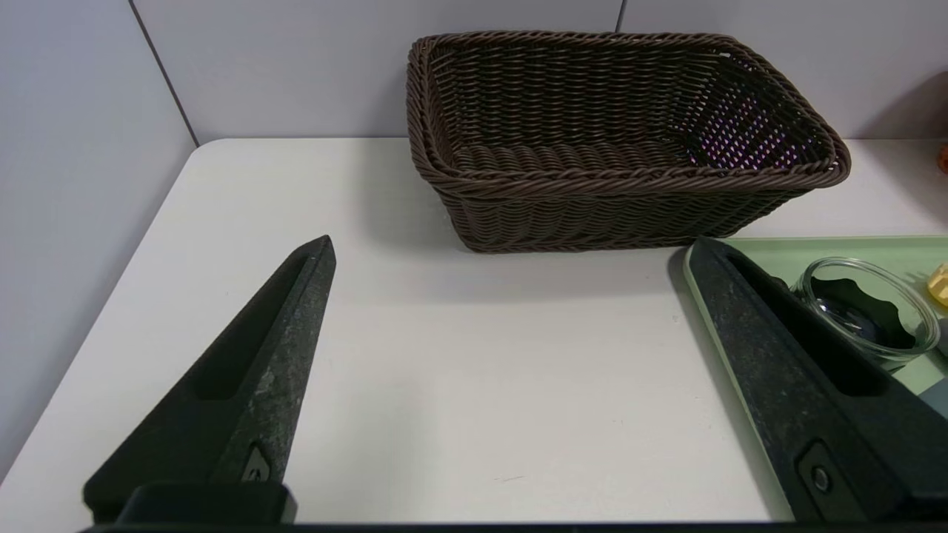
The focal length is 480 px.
Operator: What's the z-distance of the brown basket from the camera? Answer in a sentence.
Robot: The depth is 471 mm.
Operator: Can you estimate how long the brown basket is? Tell me briefly.
Robot: Roughly 296 mm.
